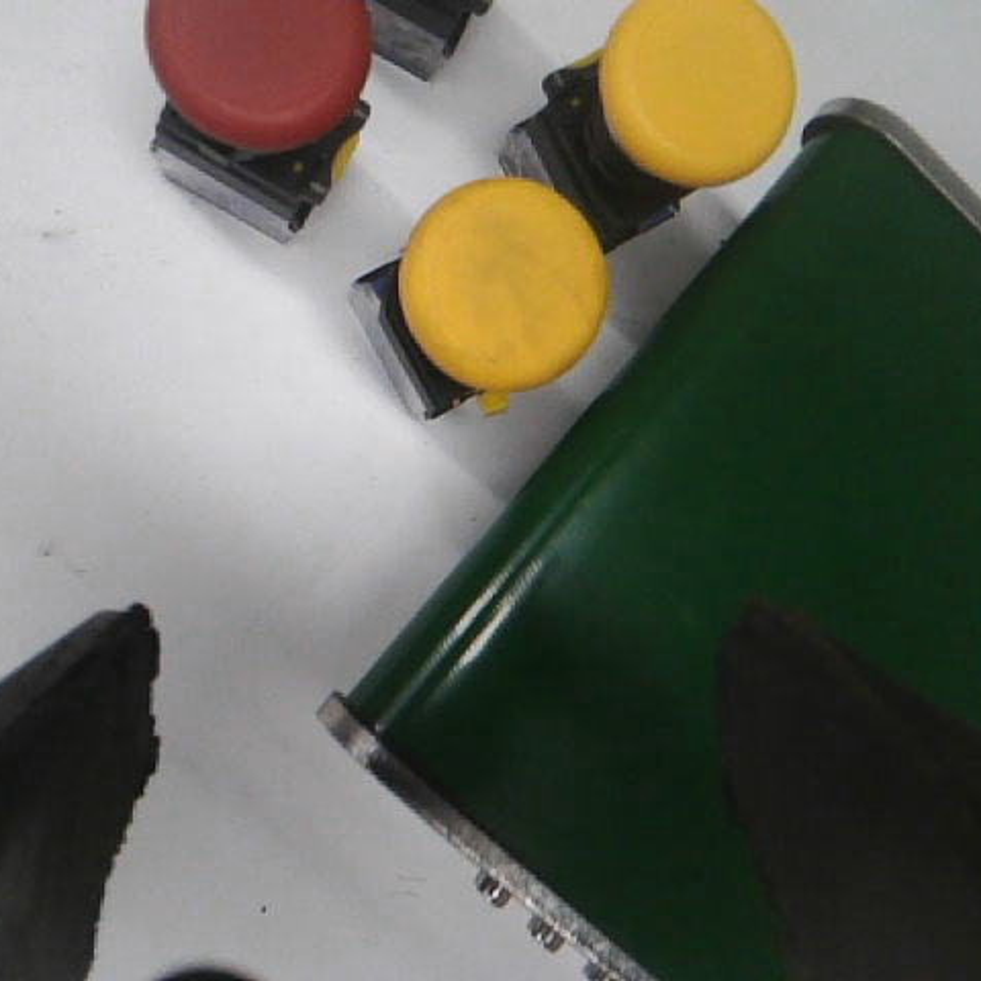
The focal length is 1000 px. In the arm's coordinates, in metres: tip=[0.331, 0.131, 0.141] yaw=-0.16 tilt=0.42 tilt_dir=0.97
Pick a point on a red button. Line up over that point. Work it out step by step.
Red button: at (264, 72)
Spot straight below the gripper: (326, 591)
Gap right in the picture ≈ -0.021 m
Gap up in the picture ≈ 0.097 m
Picture right, in the arm's axes = (cos(yaw), sin(yaw)) = (cos(-0.16), sin(-0.16)) = (0.987, -0.159)
Picture up, in the arm's axes = (-sin(yaw), cos(yaw)) = (0.159, 0.987)
Move = gap right · picture right + gap up · picture up = -0.021 · (0.987, -0.159) + 0.097 · (0.159, 0.987) = (-0.005, 0.099) m
Goal = tip + move = (0.331, 0.131) + (-0.005, 0.099) = (0.326, 0.230) m
Length of the move = √((-0.005)² + 0.099²) = 0.099 m
Lined up before the move (within 0.02 m)? 0.099 ≥ 0.02, so no
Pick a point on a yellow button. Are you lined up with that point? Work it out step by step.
Yellow button: at (699, 82)
Spot straight below the gripper: (326, 591)
Gap right in the picture ≈ 0.059 m
Gap up in the picture ≈ 0.104 m
Picture right, in the arm's axes = (cos(yaw), sin(yaw)) = (cos(-0.16), sin(-0.16)) = (0.987, -0.159)
Picture up, in the arm's axes = (-sin(yaw), cos(yaw)) = (0.159, 0.987)
Move = gap right · picture right + gap up · picture up = 0.059 · (0.987, -0.159) + 0.104 · (0.159, 0.987) = (0.075, 0.093) m
Goal = tip + move = (0.331, 0.131) + (0.075, 0.093) = (0.406, 0.224) m
Length of the move = √(0.075² + 0.093²) = 0.119 m
Lined up (within 0.02 m)? 0.119 ≥ 0.02, so no
